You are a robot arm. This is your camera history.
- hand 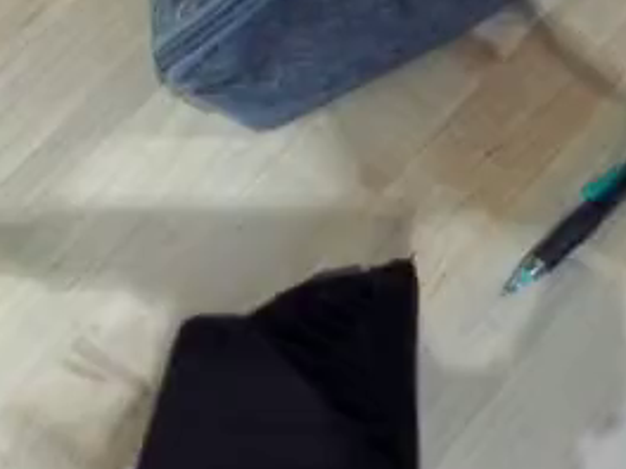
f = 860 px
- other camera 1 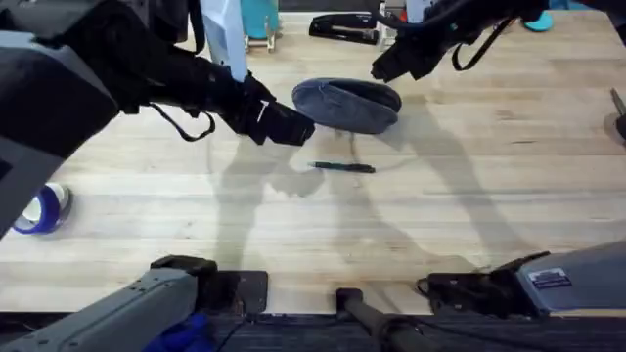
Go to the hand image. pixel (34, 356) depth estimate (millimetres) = 334
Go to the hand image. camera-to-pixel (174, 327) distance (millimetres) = 342
